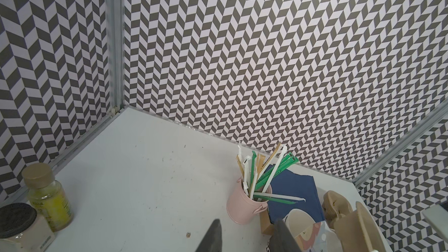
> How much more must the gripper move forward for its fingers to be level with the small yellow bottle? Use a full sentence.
Depth-wise, along the approach, the small yellow bottle lies in front of the fingers by 5.3 in.
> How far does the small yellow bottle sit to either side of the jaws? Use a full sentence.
Taken left-right from the claw, the small yellow bottle is located 12.3 in left.
